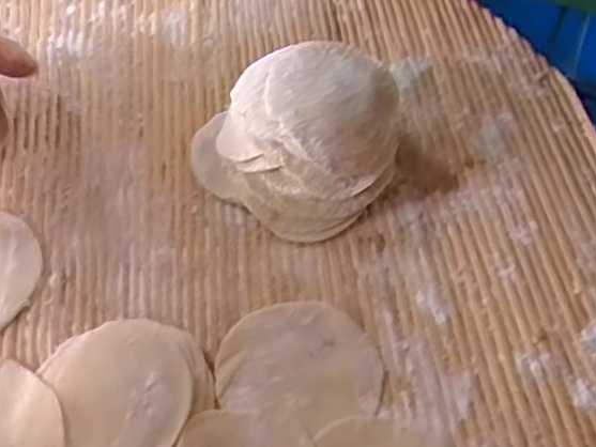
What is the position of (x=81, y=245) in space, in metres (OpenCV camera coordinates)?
(-0.095, 0.010, 0.308)

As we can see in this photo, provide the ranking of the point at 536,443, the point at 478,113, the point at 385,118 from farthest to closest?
the point at 478,113, the point at 385,118, the point at 536,443

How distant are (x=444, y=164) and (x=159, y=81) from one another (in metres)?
0.147

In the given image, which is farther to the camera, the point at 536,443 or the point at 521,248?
the point at 521,248

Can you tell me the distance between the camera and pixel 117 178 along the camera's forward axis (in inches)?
12.92

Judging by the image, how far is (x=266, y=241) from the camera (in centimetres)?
31.5

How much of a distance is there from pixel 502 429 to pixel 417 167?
0.123m

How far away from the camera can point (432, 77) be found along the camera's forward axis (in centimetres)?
36.6

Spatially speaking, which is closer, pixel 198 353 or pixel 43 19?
pixel 198 353

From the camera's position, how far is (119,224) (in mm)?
315

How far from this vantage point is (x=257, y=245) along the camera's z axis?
1.029 ft

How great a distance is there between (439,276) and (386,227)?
32mm

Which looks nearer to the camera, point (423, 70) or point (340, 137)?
point (340, 137)

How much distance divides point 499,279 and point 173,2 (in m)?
0.224

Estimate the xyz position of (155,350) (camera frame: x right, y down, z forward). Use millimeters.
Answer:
(-54, 48, 267)

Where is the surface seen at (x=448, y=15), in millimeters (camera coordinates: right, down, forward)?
(81, -112, 389)

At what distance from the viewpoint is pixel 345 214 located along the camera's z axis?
0.311 metres

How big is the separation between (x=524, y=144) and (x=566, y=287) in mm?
75

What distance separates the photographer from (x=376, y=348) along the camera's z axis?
289mm

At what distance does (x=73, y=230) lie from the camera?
0.312 metres

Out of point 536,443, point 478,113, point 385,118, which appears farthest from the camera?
point 478,113

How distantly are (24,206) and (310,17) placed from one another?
0.180m

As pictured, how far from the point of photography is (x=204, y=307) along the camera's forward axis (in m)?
0.298
